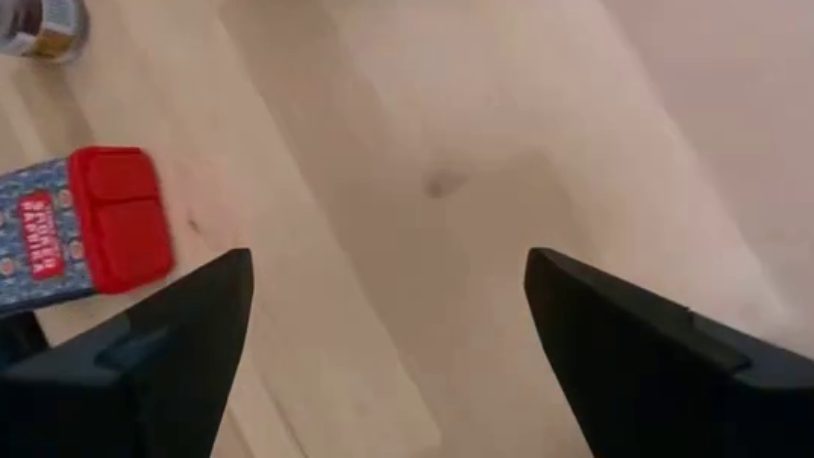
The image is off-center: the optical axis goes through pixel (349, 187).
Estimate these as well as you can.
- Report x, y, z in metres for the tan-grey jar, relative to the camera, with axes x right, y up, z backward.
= [-0.151, 0.079, -0.214]
